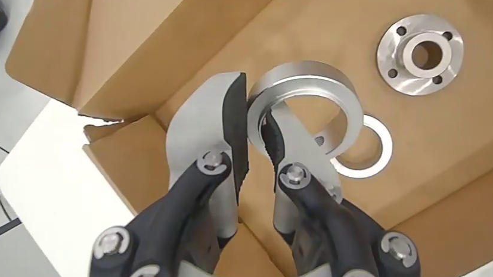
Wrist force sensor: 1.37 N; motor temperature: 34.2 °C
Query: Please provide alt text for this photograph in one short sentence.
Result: A two-fingered gripper reaches toward metal parts in an open cardboard box.
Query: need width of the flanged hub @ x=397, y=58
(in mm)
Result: 57
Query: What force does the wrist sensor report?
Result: 1.37 N
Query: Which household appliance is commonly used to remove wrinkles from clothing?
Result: A clothes iron
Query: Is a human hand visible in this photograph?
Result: No, a human hand is not visible in this photograph.
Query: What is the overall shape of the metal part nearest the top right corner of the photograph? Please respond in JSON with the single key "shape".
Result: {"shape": "round"}
